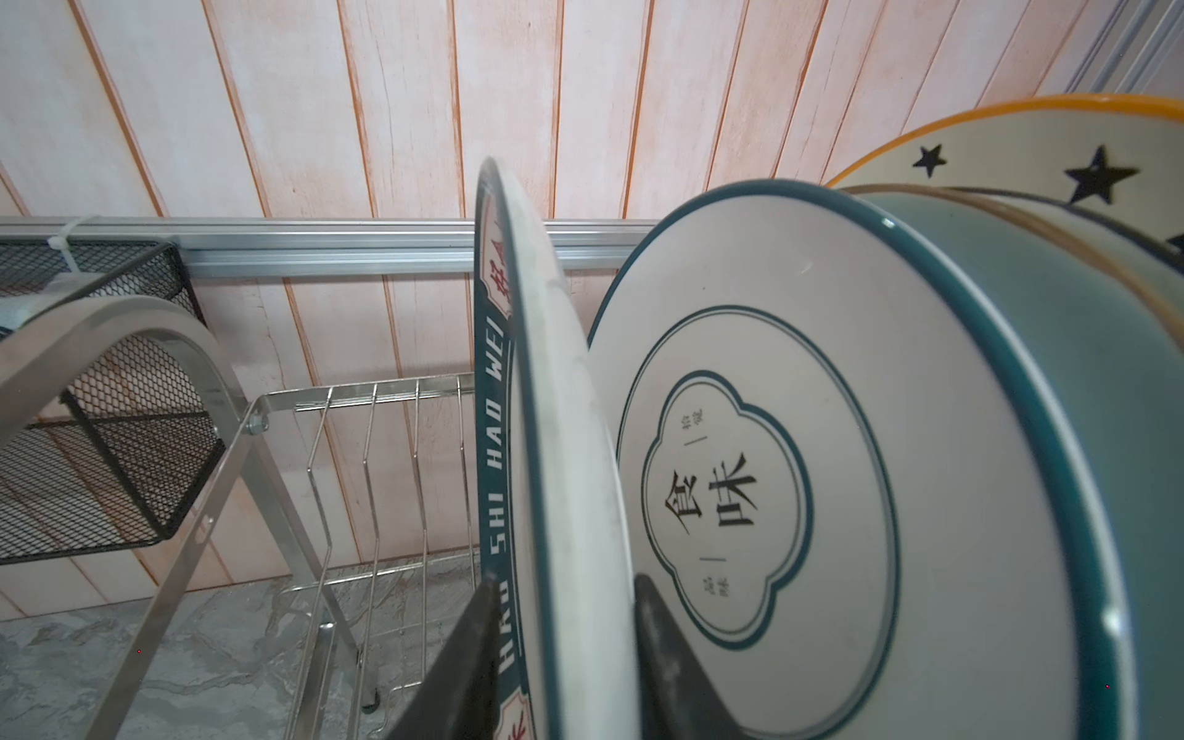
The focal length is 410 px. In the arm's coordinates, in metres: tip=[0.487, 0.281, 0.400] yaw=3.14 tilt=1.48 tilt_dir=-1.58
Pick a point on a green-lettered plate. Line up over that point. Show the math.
Green-lettered plate: pixel (550, 449)
Where the gripper would land: (570, 600)
Error right in the image ≈ -0.005 m
Error up in the image ≈ -0.002 m
Image right, in the arm's axes = (cos(yaw), sin(yaw)) = (cos(3.14), sin(3.14)) = (-1.000, 0.002)
Image up, in the arm's axes = (-sin(yaw), cos(yaw)) = (-0.002, -1.000)
Move = error right × image right + error up × image up = -0.005 × (-1.000, 0.002) + (-0.002) × (-0.002, -1.000) = (0.005, 0.002) m
New position = tip + move = (0.487, 0.281) + (0.005, 0.002) = (0.492, 0.283) m
Distance to move = √(0.005² + 0.002²) = 0.005 m
Already lined up (within 0.02 m)? 0.005 < 0.02, so yes
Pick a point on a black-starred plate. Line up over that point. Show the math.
Black-starred plate: pixel (1025, 161)
Where the gripper would land: (570, 600)
Error right in the image ≈ 0.147 m
Error up in the image ≈ 0.093 m
Image right, in the arm's axes = (cos(yaw), sin(yaw)) = (cos(3.14), sin(3.14)) = (-1.000, 0.002)
Image up, in the arm's axes = (-sin(yaw), cos(yaw)) = (-0.002, -1.000)
Move = error right × image right + error up × image up = 0.147 × (-1.000, 0.002) + 0.093 × (-0.002, -1.000) = (-0.147, -0.093) m
New position = tip + move = (0.487, 0.281) + (-0.147, -0.093) = (0.340, 0.188) m
Distance to move = √((-0.147)² + (-0.093)²) = 0.174 m
Already lined up (within 0.02 m)? 0.174 ≥ 0.02, so no
